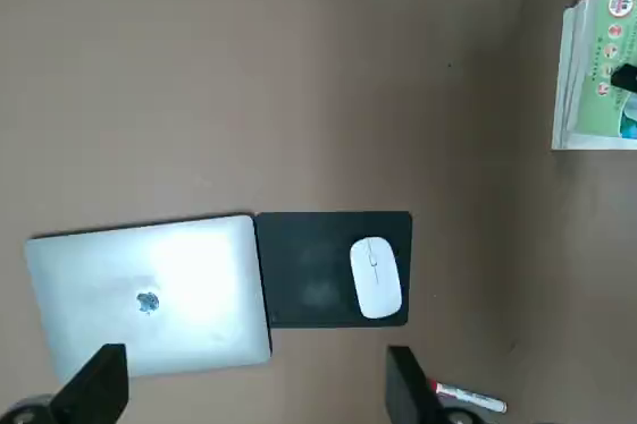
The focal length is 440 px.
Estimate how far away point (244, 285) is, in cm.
59.0
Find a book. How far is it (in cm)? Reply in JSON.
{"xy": [597, 115], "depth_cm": 51.9}
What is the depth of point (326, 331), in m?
0.61
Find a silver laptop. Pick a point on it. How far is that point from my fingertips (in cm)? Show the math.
Where the fingertips would meet: pixel (260, 351), depth ≈ 15.6 cm
Silver laptop: pixel (172, 290), depth ≈ 59.0 cm
Forward = object depth − fingertip depth = 59.0 − 15.6 = 43.4 cm
Right of the fingertips ≈ -14.1 cm
Down from the fingertips ≈ 5.9 cm
Distance = √(forward² + right² + down²) = √(43.4² + (-14.1)² + 5.9²) = 46.0 cm
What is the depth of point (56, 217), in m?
0.58
